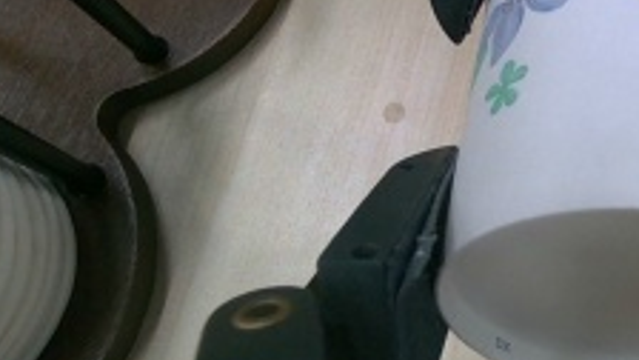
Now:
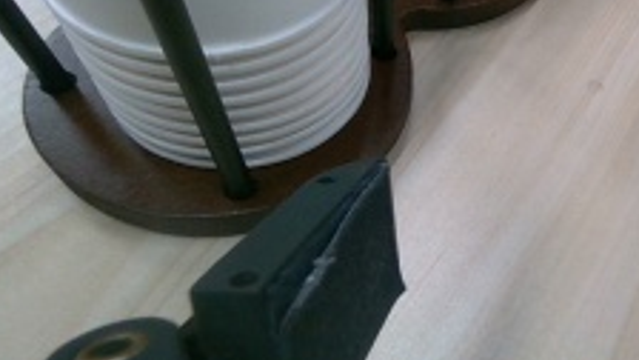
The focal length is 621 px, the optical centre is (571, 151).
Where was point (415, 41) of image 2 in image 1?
[140, 124]
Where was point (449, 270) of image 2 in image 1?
out of view
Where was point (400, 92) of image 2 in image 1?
[126, 239]
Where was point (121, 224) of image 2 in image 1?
out of view
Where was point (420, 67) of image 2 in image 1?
[157, 164]
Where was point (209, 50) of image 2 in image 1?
out of view
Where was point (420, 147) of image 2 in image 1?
[187, 286]
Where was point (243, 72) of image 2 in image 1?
out of view
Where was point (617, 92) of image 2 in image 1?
[424, 113]
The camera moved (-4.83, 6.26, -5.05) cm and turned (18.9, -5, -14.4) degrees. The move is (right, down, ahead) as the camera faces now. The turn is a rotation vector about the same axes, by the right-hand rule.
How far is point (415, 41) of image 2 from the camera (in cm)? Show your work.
In image 1: (140, 124)
Lens distortion: small
With the camera's turn undone = (140, 124) rotated by (-18.9, 5, 14.4) degrees = (205, 229)
Shift in x = 205 - 415 = -210 px
Pixels from centre = 205 - 571 = -366 px
Depth = (focal length · move right - pixels from centre · move ahead) / shift = (621 · (-4.83) - (-366) · (-5.05)) / (-210) = (-2999.43 - 1848.3) / (-210) = -4847.73 / (-210) = 23.1 cm
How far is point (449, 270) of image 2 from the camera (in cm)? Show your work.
In image 1: out of view, so can't triangulate
Estimated depth ≈ 17.8 cm
